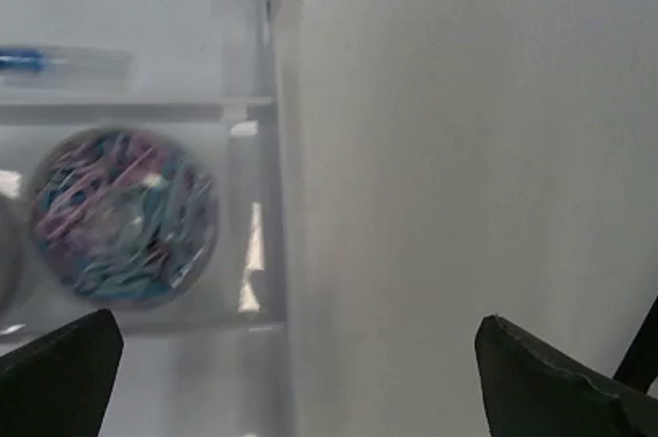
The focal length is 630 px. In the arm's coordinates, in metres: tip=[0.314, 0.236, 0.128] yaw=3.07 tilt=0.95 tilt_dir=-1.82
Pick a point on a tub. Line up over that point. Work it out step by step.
Tub: pixel (121, 216)
Where the gripper would land: (243, 310)
Gap right in the picture: about -0.044 m
Gap up in the picture: about 0.032 m
Picture right, in the arm's axes = (cos(yaw), sin(yaw)) = (cos(3.07), sin(3.07)) = (-0.997, 0.072)
Picture up, in the arm's axes = (-sin(yaw), cos(yaw)) = (-0.072, -0.997)
Move = gap right * picture right + gap up * picture up = -0.044 * (-0.997, 0.072) + 0.032 * (-0.072, -0.997) = (0.042, -0.035) m
Goal = tip + move = (0.314, 0.236) + (0.042, -0.035) = (0.356, 0.201) m
Length of the move = sqrt(0.042^2 + (-0.035)^2) = 0.055 m
Lined up already (within 0.02 m)? 0.055 >= 0.02, so no
